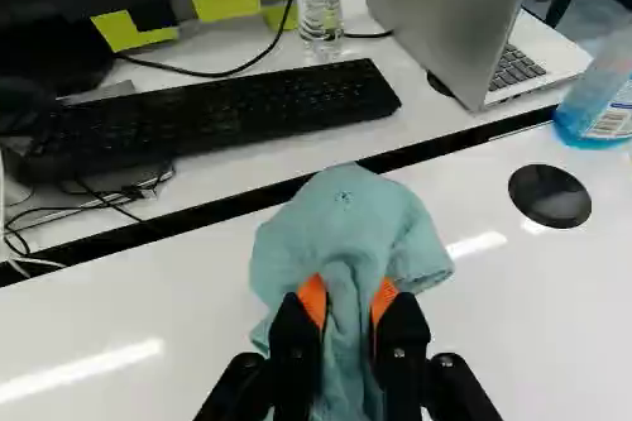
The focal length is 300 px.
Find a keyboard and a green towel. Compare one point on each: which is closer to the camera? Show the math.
Keyboard: at (214, 118), depth ≈ 35.7 cm
Green towel: at (341, 219), depth ≈ 14.0 cm
Depths: 14.0 < 35.7
Answer: green towel
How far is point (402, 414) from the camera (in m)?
0.100
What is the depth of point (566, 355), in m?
0.259
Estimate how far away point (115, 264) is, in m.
0.304
